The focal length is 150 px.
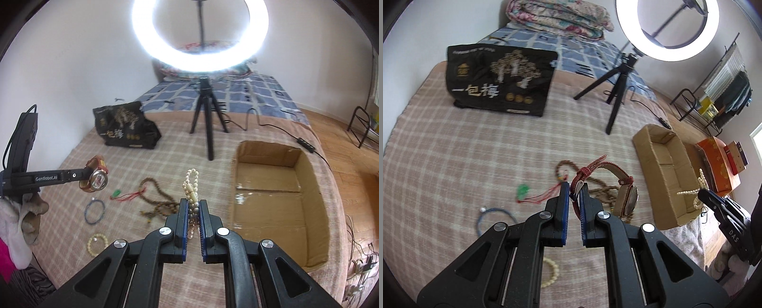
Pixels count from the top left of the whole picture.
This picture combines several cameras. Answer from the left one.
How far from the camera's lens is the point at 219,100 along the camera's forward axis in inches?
26.25

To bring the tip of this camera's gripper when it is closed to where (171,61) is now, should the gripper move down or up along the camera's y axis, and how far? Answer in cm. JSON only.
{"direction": "up", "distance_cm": 25.0}

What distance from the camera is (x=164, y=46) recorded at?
21.9cm

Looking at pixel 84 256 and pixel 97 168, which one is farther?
pixel 84 256

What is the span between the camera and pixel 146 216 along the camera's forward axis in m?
0.273

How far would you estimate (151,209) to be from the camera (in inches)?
11.16

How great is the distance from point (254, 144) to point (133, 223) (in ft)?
1.007

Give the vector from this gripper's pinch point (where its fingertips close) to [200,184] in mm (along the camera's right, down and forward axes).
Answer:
(20, 7, 184)

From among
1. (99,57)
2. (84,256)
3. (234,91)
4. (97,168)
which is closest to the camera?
(97,168)

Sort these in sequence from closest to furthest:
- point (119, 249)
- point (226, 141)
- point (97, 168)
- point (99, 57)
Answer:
point (119, 249), point (97, 168), point (226, 141), point (99, 57)

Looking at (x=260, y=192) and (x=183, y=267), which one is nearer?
(x=183, y=267)

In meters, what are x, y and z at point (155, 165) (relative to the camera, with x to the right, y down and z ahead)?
(-0.090, 0.003, 0.372)

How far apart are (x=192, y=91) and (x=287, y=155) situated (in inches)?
26.59

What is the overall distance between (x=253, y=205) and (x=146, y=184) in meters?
0.243

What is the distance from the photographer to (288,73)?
3.405 ft

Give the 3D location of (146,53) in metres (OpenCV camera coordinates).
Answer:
(-0.335, -0.832, 0.823)

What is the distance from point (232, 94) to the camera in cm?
71.8

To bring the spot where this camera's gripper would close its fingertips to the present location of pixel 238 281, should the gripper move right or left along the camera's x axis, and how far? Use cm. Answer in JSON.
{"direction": "right", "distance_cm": 1.7}

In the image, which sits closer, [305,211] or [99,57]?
[305,211]

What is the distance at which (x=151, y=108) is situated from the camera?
676 millimetres

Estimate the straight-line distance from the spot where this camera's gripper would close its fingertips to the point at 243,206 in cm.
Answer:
17.0

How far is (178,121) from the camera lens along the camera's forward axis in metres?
0.515

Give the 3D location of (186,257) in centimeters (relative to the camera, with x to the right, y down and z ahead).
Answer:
(-0.6, 15.7, 21.0)

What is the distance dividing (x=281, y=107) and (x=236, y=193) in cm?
57.2

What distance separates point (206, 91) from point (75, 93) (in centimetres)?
59.5

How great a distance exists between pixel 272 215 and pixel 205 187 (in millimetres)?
153

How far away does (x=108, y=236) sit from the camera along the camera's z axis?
9.60 inches
